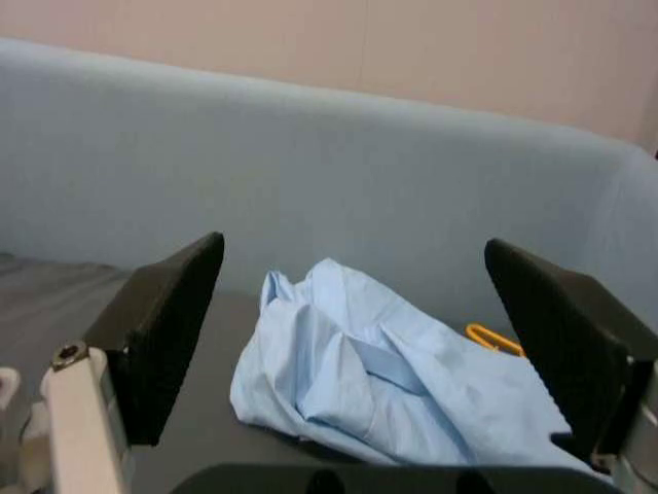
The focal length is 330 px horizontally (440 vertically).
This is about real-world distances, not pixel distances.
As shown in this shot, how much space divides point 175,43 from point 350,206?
531mm

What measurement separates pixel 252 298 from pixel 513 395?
21.42 inches

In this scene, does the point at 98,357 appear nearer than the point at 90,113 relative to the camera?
Yes

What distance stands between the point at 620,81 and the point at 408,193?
581 mm

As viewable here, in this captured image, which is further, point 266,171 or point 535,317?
point 266,171

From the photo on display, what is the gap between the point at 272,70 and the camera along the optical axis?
83.9 cm

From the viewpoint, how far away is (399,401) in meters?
0.466

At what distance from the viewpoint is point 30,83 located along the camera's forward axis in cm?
73.8

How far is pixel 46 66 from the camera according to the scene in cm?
73.9

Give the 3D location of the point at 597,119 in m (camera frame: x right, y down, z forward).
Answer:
(0.693, -0.248, 0.851)

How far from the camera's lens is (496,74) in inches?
32.52

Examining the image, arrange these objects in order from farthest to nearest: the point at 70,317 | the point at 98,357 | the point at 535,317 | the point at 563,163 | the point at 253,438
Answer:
the point at 563,163 > the point at 70,317 > the point at 253,438 > the point at 535,317 > the point at 98,357

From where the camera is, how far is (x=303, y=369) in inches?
18.81

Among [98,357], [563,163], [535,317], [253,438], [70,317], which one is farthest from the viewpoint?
[563,163]

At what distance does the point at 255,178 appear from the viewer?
771 millimetres

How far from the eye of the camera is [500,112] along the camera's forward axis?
0.850 m

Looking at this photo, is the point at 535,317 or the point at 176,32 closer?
the point at 535,317

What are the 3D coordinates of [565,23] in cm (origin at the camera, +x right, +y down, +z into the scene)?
(56.8, -40.2, 79.1)

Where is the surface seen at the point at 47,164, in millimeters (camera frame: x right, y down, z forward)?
(-646, -149, 778)

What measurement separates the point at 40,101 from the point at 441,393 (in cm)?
93.0

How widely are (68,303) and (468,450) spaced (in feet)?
2.273

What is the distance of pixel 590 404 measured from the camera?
0.085 m

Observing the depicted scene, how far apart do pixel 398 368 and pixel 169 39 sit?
0.791 meters
